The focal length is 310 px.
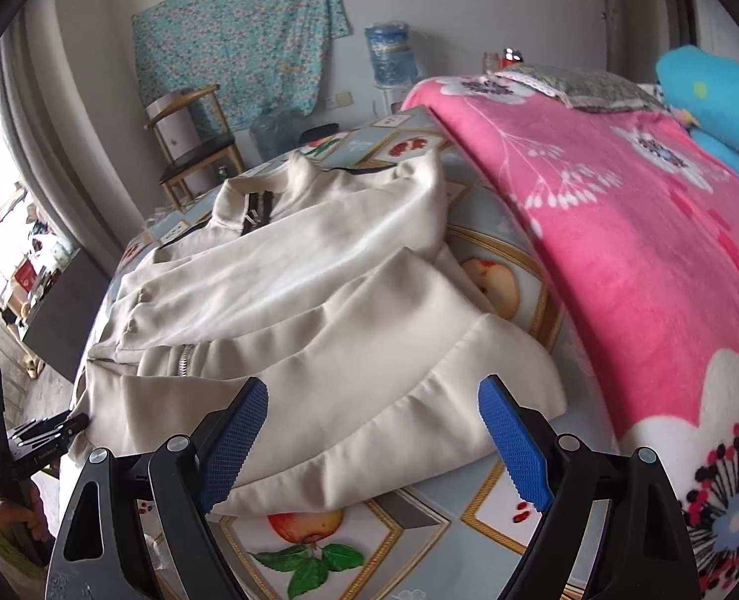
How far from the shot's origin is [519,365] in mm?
150

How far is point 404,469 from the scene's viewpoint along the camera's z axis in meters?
0.142

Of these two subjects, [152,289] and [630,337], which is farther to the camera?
[152,289]

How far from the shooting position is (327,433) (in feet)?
0.566

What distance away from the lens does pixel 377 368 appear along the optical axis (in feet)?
0.627

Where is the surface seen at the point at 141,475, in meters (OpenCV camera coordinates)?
(-0.064, 0.049, 0.057)

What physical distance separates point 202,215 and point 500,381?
1.791 feet

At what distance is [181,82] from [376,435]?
211.6 centimetres

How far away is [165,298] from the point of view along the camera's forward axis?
312 mm

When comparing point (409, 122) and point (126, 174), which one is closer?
point (409, 122)

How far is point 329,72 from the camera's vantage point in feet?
4.738

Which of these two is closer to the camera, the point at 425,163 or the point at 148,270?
the point at 425,163

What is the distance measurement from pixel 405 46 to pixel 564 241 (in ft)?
5.396

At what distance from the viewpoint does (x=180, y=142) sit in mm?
1343

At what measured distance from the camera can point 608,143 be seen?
33.4cm

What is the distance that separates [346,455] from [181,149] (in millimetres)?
1883

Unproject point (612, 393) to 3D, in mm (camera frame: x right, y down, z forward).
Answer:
(179, 69, 165)

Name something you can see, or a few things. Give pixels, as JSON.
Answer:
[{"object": "pink flowered blanket", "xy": [638, 224]}, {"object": "blue pillow", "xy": [712, 99]}]
